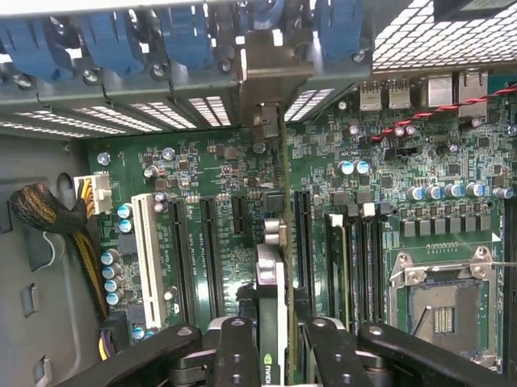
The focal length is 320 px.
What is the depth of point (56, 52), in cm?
8.5
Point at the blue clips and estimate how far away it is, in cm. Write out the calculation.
Pixel: (187, 36)
Edges: (164, 40), (208, 36)
Size in the image = sqrt((208 - 164)^2 + (40 - 36)^2) = 44 px
Physical size ≈ 1.2 cm
Distance from the camera = focal length * physical size / size in the image = 320 * 1.2 / 44 = 8.7 cm
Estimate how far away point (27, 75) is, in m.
0.09
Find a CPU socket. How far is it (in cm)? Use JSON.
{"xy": [440, 299], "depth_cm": 22.0}
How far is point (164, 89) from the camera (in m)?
0.10
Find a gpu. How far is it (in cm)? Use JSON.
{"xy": [274, 282], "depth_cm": 12.4}
